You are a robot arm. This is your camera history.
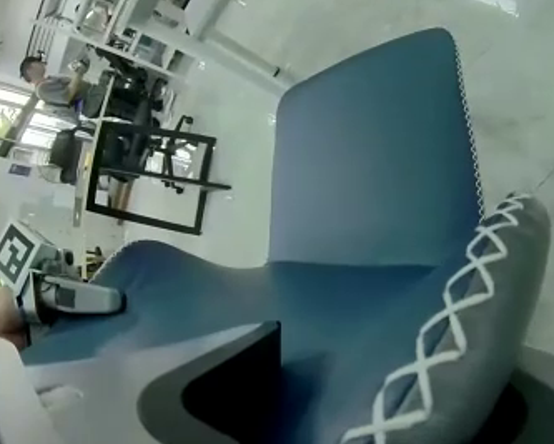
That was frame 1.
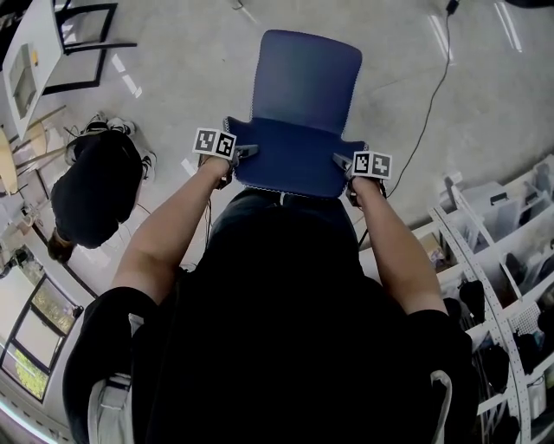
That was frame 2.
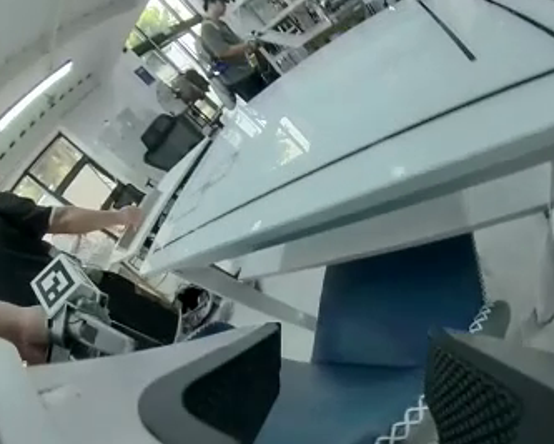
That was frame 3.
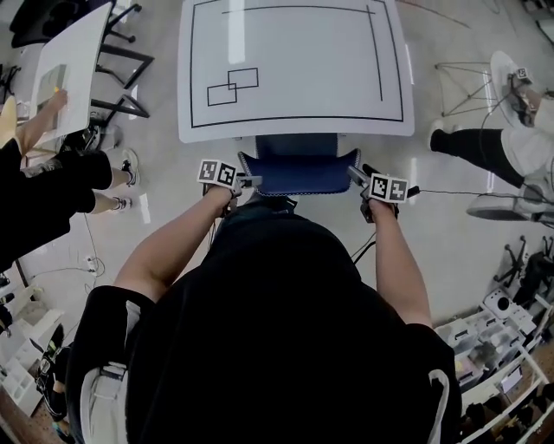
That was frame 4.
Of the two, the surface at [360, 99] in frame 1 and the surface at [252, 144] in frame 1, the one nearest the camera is the surface at [360, 99] in frame 1.
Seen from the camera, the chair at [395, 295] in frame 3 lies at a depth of 46.4 cm.
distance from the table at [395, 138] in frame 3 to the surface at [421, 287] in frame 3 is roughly 37.4 cm
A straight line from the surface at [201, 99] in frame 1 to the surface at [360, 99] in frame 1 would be 209.6 cm long.
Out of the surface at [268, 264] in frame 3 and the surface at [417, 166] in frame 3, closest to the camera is the surface at [417, 166] in frame 3.
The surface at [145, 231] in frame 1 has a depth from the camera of 299.7 cm.
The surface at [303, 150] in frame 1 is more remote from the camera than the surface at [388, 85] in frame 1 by 12.4 cm.
